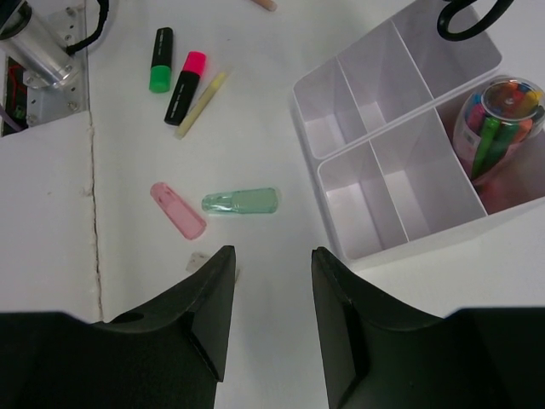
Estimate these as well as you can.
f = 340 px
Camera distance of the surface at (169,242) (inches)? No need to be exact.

Around 15 inches

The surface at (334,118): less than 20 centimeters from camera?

No

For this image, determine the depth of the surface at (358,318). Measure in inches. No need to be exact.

Around 3 inches

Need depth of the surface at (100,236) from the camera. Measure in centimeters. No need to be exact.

Around 39 centimeters

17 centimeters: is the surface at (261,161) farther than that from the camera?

Yes

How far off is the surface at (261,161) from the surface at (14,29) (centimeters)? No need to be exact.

Around 34 centimeters

